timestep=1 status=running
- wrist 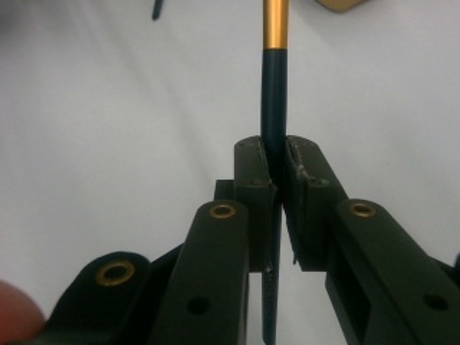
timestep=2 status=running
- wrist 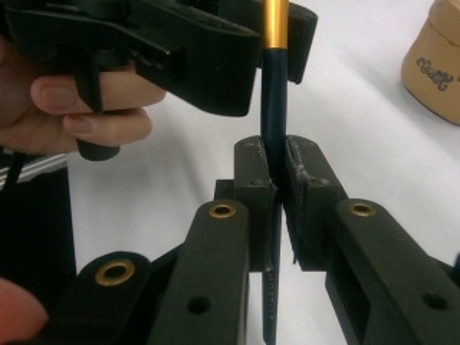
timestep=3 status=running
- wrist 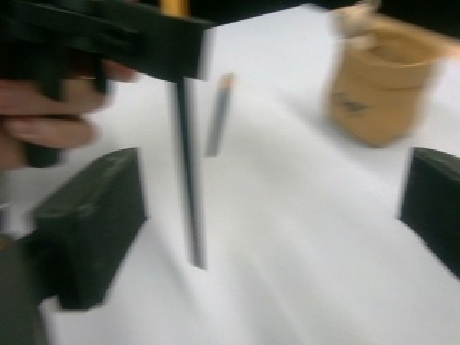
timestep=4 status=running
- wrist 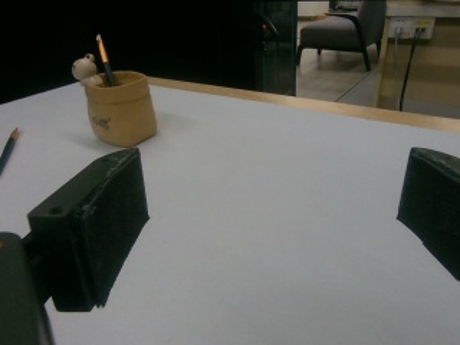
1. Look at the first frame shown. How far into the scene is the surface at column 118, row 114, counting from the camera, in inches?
8.5 inches
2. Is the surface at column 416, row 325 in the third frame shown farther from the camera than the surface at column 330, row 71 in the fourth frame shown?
no
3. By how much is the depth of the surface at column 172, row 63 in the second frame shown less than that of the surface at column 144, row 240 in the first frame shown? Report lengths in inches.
3.8 inches
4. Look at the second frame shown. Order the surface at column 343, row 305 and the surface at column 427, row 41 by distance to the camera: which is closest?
the surface at column 343, row 305
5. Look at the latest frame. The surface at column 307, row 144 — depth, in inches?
14.4 inches
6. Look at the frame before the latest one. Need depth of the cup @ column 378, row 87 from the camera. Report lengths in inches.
9.0 inches
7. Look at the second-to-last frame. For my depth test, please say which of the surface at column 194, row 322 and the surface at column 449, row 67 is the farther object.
the surface at column 449, row 67
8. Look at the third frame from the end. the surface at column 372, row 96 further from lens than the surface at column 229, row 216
yes
